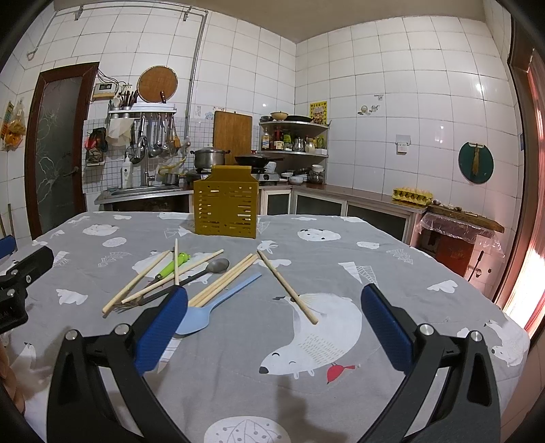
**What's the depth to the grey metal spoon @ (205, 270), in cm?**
Around 31.8 centimetres

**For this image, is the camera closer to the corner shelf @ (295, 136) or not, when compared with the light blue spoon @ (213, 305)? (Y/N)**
N

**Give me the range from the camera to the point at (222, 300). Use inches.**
Around 9.8 inches

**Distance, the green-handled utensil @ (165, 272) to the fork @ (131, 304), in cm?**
Around 8.9 centimetres

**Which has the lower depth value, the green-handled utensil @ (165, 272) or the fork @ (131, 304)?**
The fork

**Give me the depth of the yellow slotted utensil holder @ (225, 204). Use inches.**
Around 18.7 inches

